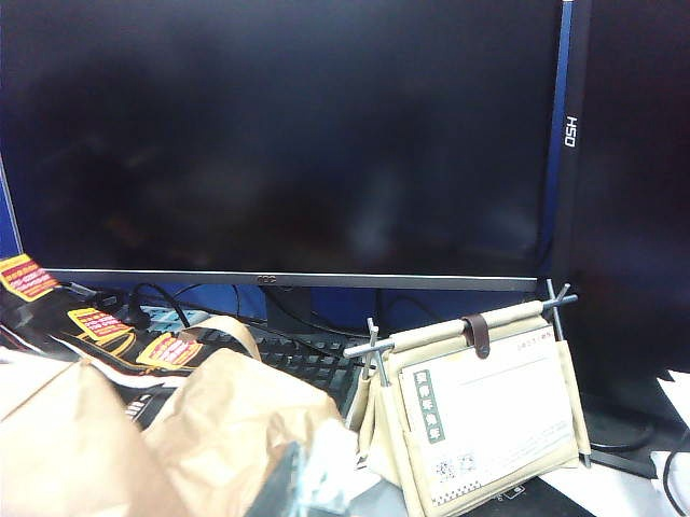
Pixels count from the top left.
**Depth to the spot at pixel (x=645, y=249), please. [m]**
About 0.449m.

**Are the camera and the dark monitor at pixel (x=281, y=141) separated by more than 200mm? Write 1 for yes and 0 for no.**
1

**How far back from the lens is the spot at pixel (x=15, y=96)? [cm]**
About 55.7cm.

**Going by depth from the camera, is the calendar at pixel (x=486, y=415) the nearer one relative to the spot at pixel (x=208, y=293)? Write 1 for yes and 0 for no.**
1

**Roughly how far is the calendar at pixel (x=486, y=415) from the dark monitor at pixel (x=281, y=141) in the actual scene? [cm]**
About 34.7cm.

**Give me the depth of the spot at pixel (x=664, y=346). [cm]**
About 46.3cm.

